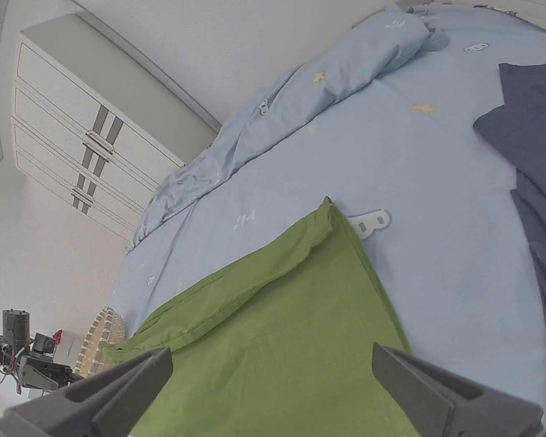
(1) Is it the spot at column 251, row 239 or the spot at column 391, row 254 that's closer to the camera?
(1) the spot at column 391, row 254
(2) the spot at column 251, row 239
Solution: (1) the spot at column 391, row 254
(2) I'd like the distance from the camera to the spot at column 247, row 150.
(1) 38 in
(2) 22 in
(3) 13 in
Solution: (2) 22 in
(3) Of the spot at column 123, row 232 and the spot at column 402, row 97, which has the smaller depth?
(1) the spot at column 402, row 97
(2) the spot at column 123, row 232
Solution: (1) the spot at column 402, row 97
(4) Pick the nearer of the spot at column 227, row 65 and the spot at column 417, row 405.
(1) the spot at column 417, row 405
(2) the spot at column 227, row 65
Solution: (1) the spot at column 417, row 405
